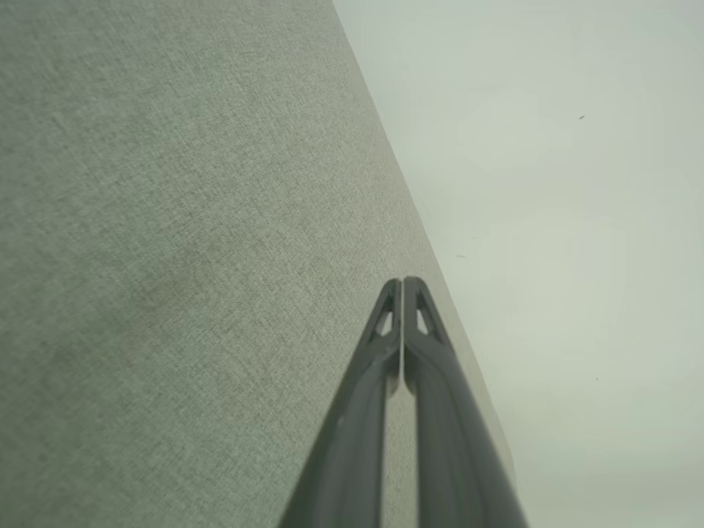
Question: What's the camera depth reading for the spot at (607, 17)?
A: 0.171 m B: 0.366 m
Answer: B

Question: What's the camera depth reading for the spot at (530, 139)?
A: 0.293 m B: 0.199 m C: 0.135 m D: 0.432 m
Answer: D

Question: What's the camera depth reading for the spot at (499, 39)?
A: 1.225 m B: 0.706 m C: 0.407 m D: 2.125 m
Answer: C

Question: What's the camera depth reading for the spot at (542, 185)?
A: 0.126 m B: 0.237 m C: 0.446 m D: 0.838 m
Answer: C

